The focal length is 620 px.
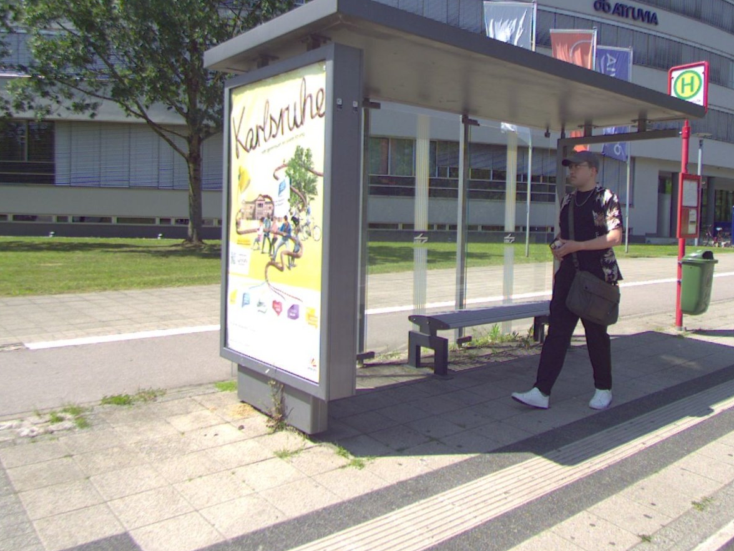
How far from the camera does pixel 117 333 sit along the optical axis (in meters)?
6.19

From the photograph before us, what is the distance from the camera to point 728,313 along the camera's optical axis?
8.64 metres

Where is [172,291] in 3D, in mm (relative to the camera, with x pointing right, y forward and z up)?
(-2767, 8918, -212)

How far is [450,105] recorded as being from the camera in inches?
219

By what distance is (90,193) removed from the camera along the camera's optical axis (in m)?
26.2

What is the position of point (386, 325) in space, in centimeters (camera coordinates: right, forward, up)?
(22, 706, -54)

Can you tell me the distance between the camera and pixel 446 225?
29.5 meters

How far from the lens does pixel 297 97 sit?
3.59 m

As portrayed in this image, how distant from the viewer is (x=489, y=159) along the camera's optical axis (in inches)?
1181

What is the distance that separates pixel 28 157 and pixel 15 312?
21.9 meters

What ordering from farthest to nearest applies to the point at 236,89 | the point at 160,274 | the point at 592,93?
the point at 160,274 > the point at 592,93 > the point at 236,89

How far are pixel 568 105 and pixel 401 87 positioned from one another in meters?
1.72

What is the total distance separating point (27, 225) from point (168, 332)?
2337cm

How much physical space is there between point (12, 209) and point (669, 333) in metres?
26.5

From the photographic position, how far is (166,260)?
499 inches

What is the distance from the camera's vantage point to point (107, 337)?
6023mm

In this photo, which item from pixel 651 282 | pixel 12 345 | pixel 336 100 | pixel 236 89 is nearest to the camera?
pixel 336 100

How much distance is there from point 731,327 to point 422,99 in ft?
16.6

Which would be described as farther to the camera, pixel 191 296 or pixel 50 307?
pixel 191 296

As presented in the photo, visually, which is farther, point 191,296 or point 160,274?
point 160,274

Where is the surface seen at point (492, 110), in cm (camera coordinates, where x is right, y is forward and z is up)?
(120, 582, 152)

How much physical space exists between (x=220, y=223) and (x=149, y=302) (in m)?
19.5

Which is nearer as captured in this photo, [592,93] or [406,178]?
[592,93]
